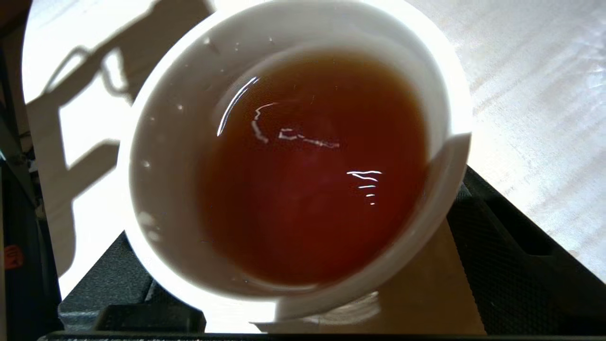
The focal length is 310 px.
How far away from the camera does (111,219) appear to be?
0.182 m

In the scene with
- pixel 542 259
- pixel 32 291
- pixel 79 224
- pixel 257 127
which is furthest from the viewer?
pixel 32 291

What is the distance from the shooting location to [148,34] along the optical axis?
9.14 inches

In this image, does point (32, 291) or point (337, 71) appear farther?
point (32, 291)

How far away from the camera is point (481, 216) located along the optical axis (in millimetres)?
74

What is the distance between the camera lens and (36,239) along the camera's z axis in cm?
26.2

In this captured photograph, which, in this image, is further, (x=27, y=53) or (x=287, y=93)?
(x=27, y=53)

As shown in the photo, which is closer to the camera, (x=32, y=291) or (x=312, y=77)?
(x=312, y=77)

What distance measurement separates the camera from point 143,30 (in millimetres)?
236

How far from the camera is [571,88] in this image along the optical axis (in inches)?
5.68

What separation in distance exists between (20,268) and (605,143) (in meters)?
0.383

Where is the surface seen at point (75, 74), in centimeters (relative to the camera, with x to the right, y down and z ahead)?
(-18.0, -7.7, 23.8)

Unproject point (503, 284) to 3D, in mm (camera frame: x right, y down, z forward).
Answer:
(45, 26, 68)

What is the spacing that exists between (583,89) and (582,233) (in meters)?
0.069

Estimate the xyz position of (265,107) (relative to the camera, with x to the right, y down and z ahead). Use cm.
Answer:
(-1.0, -1.7, 8.3)

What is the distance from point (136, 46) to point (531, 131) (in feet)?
0.867

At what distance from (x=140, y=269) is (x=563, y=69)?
0.646 ft

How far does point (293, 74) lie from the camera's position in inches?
3.13

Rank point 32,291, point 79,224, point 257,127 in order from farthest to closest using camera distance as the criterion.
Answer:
1. point 32,291
2. point 79,224
3. point 257,127

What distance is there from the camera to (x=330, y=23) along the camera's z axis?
6.8cm

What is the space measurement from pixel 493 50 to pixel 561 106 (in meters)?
0.043

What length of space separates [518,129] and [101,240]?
0.234m

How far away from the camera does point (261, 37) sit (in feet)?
0.246
